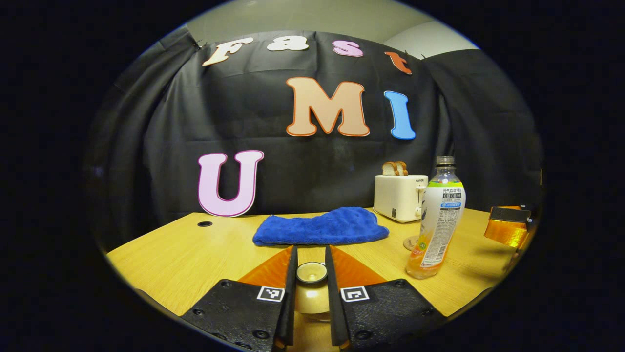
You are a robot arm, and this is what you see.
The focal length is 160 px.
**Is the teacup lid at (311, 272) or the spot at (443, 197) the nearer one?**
The teacup lid at (311, 272), I think.

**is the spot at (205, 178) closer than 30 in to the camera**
Yes

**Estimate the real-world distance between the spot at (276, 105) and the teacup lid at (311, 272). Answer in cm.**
Close to 62.9 cm.

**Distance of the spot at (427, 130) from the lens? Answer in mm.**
Roughly 639 mm.

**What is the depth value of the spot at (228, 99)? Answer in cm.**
Its depth is about 52.9 cm.

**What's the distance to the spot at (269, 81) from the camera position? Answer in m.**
0.538 m from the camera.

